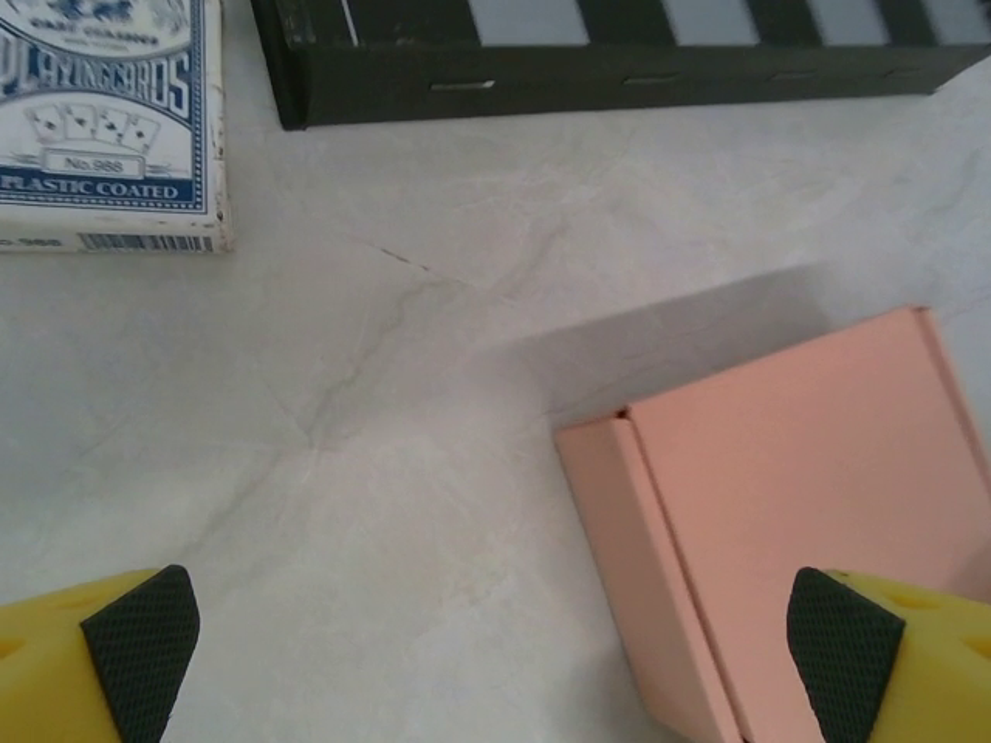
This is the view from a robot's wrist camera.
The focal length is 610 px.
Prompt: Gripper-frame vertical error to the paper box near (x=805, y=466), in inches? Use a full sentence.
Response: The TCP, moving up or down in the end effector's frame to center on the paper box near (x=805, y=466), needs to go 1.6 in down.

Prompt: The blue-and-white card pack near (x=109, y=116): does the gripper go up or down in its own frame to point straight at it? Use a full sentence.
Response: In the gripper frame, the vertical direction toward the blue-and-white card pack near (x=109, y=116) is up.

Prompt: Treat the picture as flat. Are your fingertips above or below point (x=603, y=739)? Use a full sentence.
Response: In the picture, the fingertips are above point (x=603, y=739).

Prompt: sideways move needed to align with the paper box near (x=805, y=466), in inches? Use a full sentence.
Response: The lateral offset of the paper box near (x=805, y=466) from the gripper fingertips is 4.0 in to the right.

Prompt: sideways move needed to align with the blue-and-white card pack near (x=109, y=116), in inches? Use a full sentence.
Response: The lateral offset of the blue-and-white card pack near (x=109, y=116) from the gripper fingertips is 4.1 in to the left.

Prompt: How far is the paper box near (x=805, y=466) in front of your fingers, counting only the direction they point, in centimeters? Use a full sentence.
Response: In the gripper's forward direction, the gap from the tips to the paper box near (x=805, y=466) measures 9.4 cm.

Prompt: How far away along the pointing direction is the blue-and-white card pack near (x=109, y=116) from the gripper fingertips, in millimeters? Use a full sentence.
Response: Ignoring sideways offset, the blue-and-white card pack near (x=109, y=116) is ahead of the fingertips along the gripper's pointing direction by 110 mm.

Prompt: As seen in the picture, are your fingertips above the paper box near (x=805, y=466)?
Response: No.

